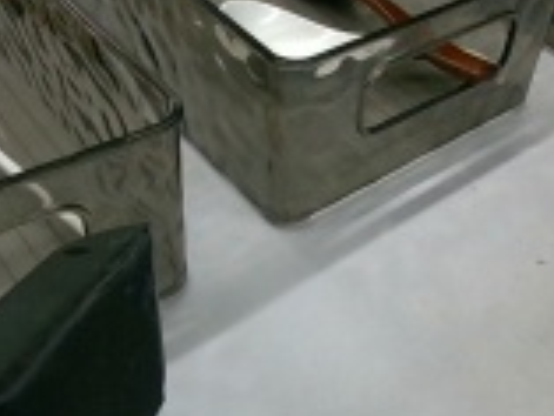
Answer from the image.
Relative to the camera, point <340, 163> sits at a depth of 289 millimetres.
Point <467, 301> sits 274 millimetres from the camera.
Going straight from point <329, 340> to point <347, 223> covers 55 millimetres.
From the look of it, point <329, 340> is 261 millimetres from the camera.
In this image, the depth of point <139, 149> is roughly 220 millimetres.
From the look of it, point <347, 223> is 300 millimetres from the camera.
